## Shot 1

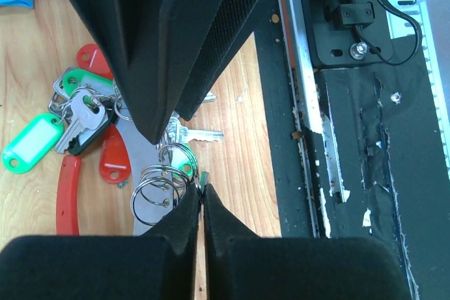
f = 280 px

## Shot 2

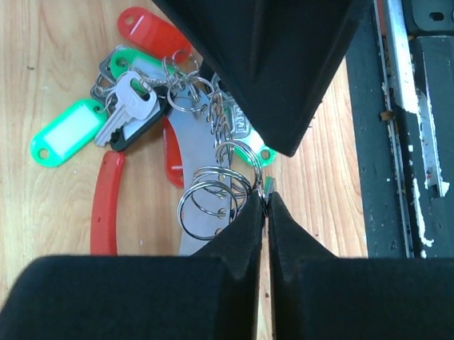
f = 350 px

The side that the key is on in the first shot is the left.
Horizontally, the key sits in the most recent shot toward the left.
